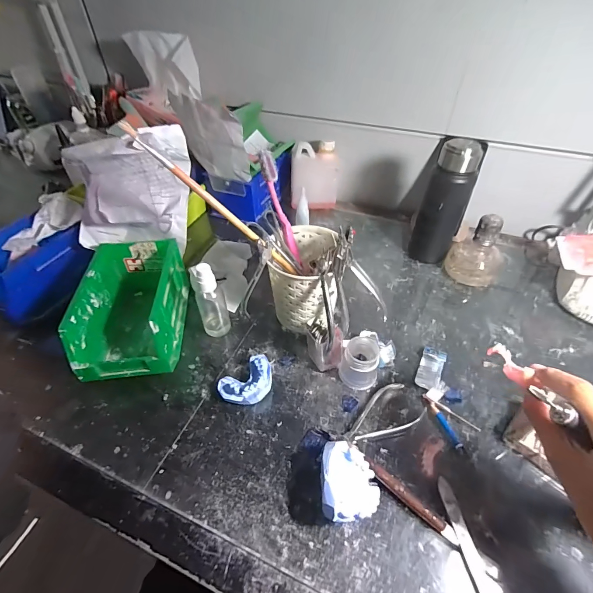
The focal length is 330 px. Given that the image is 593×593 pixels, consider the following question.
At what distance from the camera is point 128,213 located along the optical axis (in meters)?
0.418

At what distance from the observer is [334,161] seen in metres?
0.614

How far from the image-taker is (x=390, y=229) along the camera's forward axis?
61.2 centimetres

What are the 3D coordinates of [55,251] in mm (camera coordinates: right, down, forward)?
(-335, -62, 453)

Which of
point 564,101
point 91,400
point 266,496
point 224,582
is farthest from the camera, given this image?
point 564,101

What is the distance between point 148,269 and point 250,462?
301 mm

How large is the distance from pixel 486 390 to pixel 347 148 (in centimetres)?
47.7

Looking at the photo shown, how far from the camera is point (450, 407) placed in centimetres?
36.5

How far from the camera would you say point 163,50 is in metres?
0.571

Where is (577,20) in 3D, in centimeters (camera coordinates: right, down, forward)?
(53.3, -52.5, 61.9)

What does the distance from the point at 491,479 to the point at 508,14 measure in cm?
89.2

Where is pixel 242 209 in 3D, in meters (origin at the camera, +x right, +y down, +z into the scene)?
(-0.099, -0.158, 0.594)

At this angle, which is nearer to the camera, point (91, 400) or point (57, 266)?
point (91, 400)

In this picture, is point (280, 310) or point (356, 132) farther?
point (356, 132)

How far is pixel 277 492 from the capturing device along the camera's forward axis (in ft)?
1.007

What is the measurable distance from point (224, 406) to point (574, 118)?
0.861 metres

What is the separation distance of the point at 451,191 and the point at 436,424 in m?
0.314

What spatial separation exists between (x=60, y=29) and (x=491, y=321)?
0.966m

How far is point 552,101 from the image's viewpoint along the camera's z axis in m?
0.687

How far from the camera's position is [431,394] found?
1.216ft

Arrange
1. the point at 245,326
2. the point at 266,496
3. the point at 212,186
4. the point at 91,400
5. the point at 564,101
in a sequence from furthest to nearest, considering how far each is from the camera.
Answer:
the point at 564,101 → the point at 212,186 → the point at 245,326 → the point at 91,400 → the point at 266,496

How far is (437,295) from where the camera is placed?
0.491 m

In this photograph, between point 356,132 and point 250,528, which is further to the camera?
point 356,132
